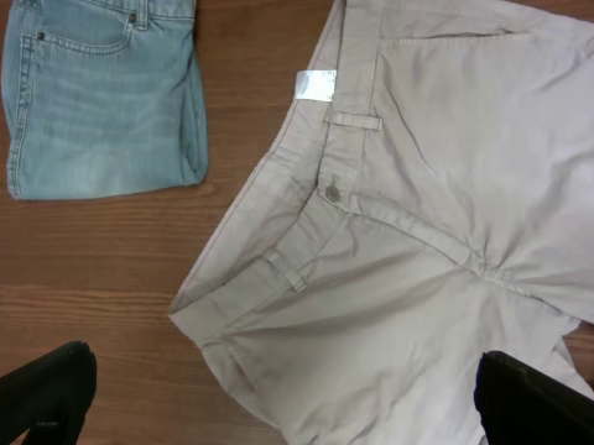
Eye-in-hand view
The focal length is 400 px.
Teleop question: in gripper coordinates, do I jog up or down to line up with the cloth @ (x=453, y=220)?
Down
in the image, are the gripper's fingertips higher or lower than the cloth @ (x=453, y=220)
Lower
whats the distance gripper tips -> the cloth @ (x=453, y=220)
About 0.371 meters
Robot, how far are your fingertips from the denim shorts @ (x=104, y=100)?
About 0.438 meters
